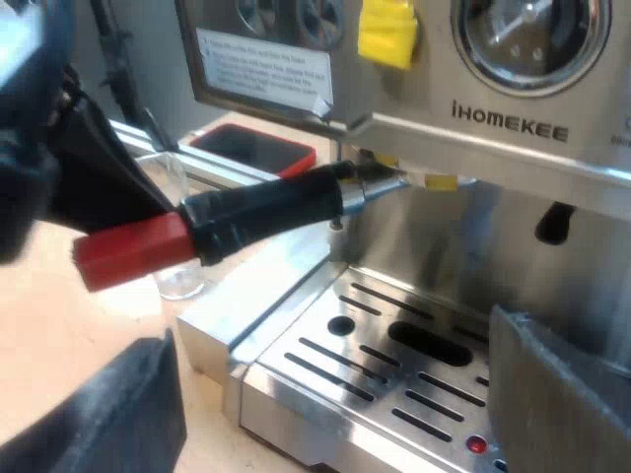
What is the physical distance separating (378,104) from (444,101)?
0.090 feet

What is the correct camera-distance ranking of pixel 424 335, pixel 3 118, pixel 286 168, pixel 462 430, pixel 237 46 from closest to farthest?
pixel 3 118 → pixel 237 46 → pixel 462 430 → pixel 424 335 → pixel 286 168

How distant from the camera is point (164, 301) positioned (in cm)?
51.2

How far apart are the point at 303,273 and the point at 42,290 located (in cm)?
24.6

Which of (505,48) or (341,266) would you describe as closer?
(505,48)

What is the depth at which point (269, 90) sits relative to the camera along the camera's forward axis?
9.97 inches

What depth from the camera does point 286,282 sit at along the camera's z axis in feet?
1.46

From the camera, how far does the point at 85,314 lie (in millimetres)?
504

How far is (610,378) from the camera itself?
84 millimetres

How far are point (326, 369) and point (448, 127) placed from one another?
199 mm

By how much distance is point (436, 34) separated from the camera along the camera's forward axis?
0.637 ft

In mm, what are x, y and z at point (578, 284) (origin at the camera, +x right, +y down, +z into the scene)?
(143, 21, 343)

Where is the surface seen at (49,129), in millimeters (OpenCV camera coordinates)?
(-107, -46, 237)

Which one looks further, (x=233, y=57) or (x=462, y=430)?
(x=462, y=430)

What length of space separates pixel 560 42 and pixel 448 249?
0.22 m

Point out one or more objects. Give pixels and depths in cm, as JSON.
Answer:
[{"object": "handle", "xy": [266, 212], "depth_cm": 27.9}, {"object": "tray", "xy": [326, 372], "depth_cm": 36.5}]

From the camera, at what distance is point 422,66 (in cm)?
20.3

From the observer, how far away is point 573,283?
34.4cm
